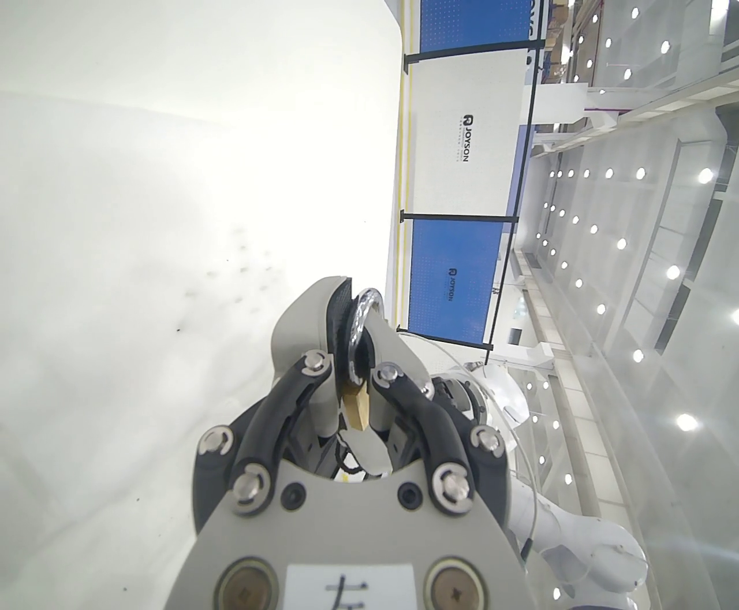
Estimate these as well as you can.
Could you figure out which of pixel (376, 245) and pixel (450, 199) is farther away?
Pixel (450, 199)

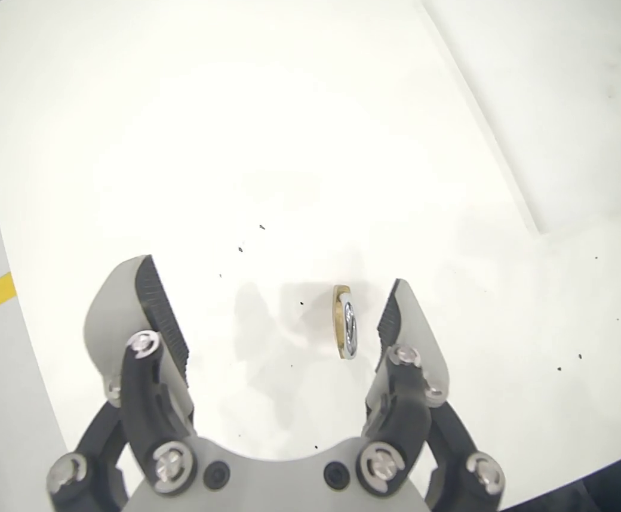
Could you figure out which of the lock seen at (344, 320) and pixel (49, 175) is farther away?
Pixel (49, 175)

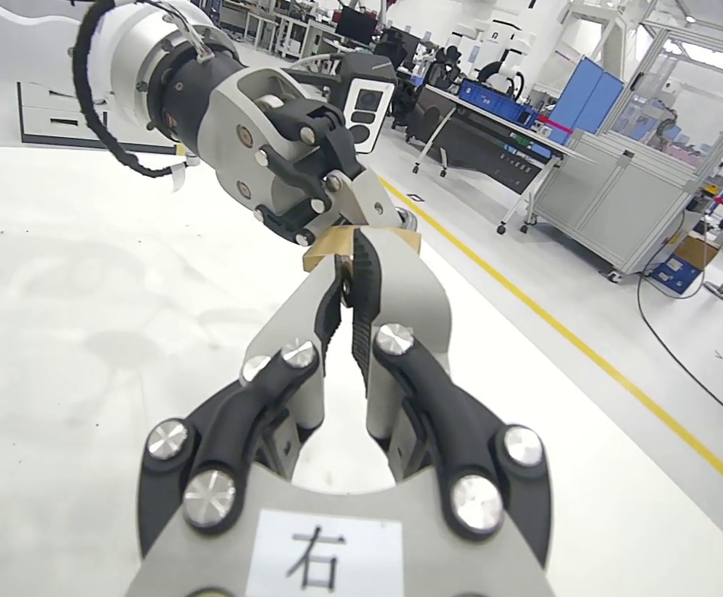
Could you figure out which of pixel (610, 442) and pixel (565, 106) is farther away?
Pixel (565, 106)

